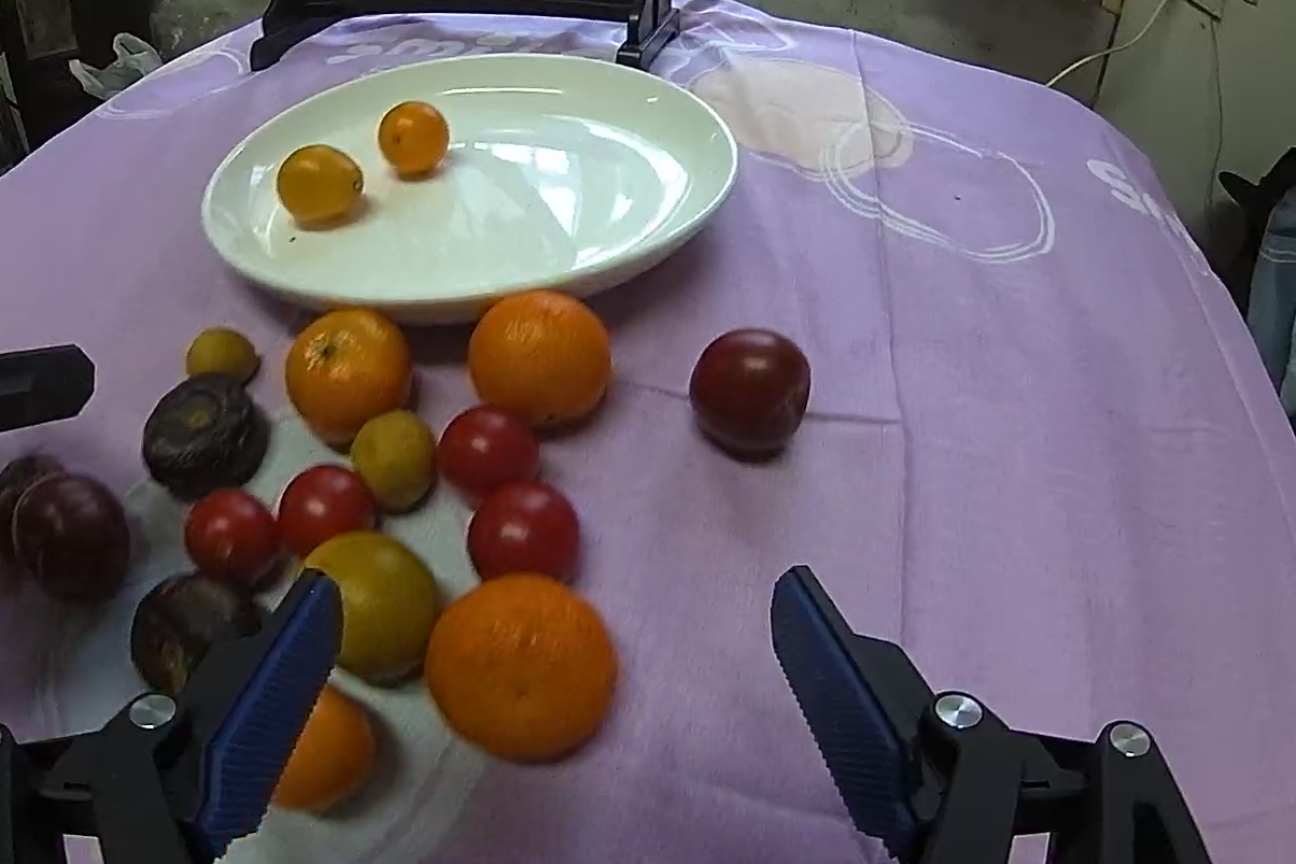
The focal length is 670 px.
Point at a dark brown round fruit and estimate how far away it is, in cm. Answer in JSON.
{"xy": [749, 384], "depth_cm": 19.5}
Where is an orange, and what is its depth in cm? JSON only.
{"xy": [516, 662], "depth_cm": 13.4}
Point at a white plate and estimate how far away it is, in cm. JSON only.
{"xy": [576, 171], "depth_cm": 32.2}
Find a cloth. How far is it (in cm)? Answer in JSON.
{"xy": [1042, 477], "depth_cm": 19.4}
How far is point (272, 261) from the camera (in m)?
0.276
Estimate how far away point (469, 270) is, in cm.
26.9
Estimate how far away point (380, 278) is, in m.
0.267
